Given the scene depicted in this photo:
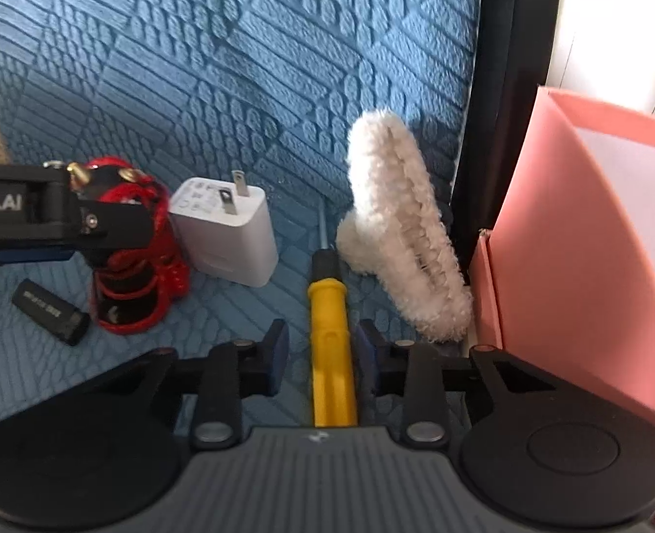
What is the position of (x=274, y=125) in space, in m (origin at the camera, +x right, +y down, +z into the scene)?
(-0.029, -0.077, 0.187)

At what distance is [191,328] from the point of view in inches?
7.09

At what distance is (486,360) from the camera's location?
0.083 meters

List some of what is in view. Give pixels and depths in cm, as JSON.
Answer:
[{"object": "pink box", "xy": [583, 232], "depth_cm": 8.5}]

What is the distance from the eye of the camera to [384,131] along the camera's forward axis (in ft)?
0.495

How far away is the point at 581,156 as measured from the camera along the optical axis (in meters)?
0.084

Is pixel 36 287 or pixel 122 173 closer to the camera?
pixel 122 173

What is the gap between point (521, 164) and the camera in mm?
131

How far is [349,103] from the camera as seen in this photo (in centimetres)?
16.9

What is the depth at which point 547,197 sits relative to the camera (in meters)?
0.109

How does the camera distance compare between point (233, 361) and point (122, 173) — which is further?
point (122, 173)

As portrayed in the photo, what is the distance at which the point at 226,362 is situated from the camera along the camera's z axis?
0.272 feet

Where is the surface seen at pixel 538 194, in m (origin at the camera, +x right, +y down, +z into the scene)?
(0.078, -0.025, 0.116)

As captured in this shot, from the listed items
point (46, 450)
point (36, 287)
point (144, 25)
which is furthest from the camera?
point (36, 287)

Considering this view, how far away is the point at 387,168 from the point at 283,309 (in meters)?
0.088

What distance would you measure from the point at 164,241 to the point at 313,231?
8.4 centimetres

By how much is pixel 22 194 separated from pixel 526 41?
18.8cm

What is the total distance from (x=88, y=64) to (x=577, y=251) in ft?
0.842
